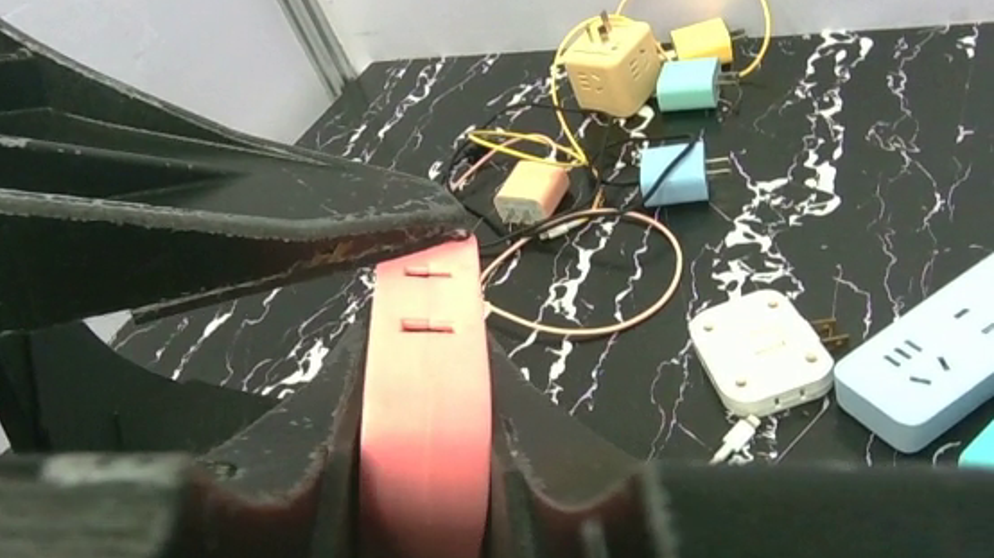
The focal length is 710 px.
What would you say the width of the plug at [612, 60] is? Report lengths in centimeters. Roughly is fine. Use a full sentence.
A gripper closing on the plug at [612, 60] needs an opening of about 7 centimetres.
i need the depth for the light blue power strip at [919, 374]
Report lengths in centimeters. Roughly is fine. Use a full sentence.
The scene depth at the light blue power strip at [919, 374] is 31 centimetres.
